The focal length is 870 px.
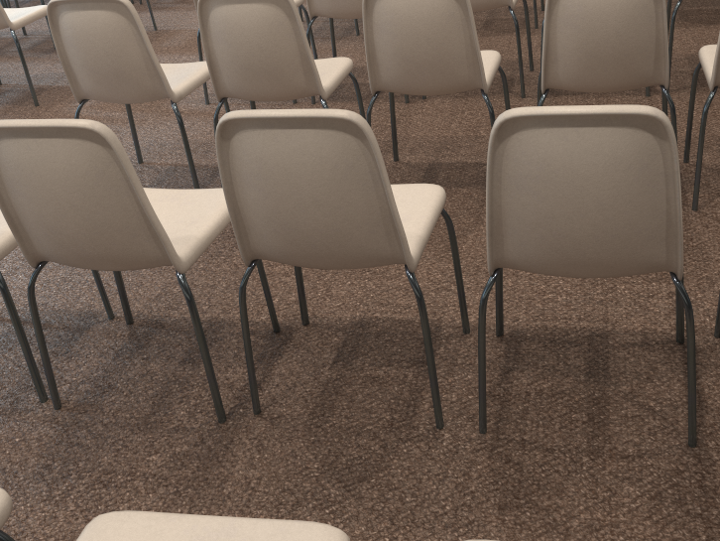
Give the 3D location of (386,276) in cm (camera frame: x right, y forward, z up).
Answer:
(9, 294, -2)

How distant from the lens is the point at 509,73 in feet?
14.9

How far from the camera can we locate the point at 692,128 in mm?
3664

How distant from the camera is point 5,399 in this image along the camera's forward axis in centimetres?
262

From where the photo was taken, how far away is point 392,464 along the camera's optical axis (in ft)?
7.17

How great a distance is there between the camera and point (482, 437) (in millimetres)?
2222

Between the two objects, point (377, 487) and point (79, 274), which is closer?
point (377, 487)

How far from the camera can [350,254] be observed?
80.8 inches

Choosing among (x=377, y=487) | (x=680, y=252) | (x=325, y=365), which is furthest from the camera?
(x=325, y=365)

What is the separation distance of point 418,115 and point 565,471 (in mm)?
2434

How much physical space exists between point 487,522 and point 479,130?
230 centimetres

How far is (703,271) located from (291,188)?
4.87 feet

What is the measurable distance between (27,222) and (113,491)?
0.69 m

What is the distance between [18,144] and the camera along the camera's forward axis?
202cm

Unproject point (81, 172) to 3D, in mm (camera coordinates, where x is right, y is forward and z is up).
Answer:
(-636, 2015, 227)

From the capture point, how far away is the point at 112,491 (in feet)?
7.35

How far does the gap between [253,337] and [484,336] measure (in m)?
0.90

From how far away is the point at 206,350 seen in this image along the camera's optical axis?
2304mm

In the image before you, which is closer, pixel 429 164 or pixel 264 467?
pixel 264 467

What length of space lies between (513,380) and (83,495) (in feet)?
3.71

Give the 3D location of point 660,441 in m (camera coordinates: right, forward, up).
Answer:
(0.73, 2.13, -0.41)

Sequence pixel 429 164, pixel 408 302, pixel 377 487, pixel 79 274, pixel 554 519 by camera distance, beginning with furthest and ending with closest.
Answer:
pixel 429 164, pixel 79 274, pixel 408 302, pixel 377 487, pixel 554 519

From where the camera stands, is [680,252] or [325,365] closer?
[680,252]
